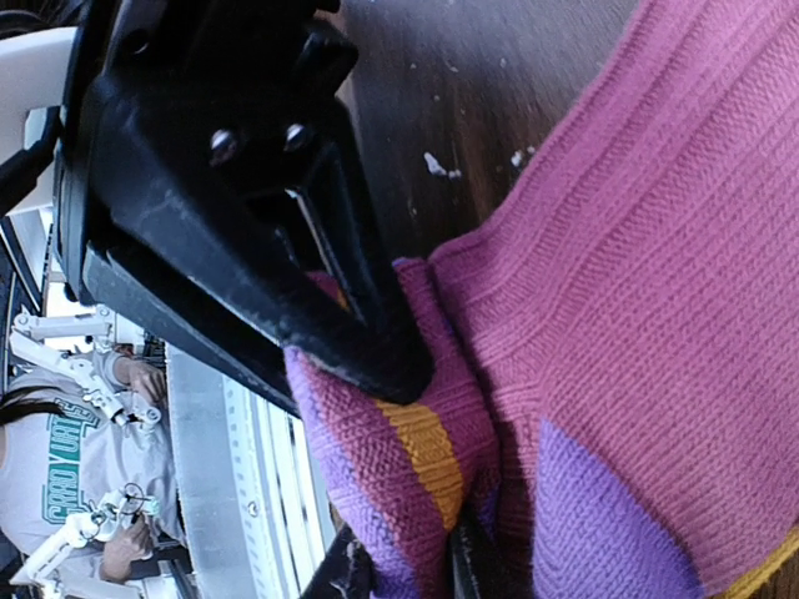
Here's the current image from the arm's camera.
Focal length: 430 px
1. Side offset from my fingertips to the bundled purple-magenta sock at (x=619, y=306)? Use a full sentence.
Compared with the fingertips, the bundled purple-magenta sock at (x=619, y=306) sits off to the side by 1.3 inches right.
